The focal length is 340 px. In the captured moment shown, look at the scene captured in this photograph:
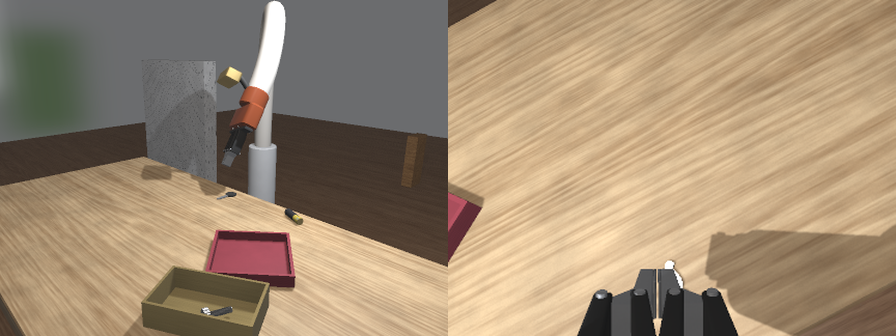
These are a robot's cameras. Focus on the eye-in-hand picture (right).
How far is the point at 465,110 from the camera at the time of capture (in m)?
0.373

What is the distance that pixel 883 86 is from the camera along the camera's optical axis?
10.26 inches

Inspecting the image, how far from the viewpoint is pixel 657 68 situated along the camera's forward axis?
326mm

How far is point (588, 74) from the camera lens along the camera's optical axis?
0.347m

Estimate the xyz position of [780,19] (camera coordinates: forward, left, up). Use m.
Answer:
(0.313, -0.103, 0.141)

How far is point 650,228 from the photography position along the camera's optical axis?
260 mm

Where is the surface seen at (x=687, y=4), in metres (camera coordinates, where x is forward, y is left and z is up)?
(0.354, -0.017, 0.179)

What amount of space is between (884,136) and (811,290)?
12.1 centimetres

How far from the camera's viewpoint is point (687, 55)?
0.324m

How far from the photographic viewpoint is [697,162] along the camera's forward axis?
27.3 cm

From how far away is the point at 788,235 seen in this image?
0.767ft

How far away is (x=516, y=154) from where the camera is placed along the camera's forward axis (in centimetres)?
32.5

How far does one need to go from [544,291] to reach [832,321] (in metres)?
0.738

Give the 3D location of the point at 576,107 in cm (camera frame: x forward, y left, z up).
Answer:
(33.1, 9.6, 6.0)
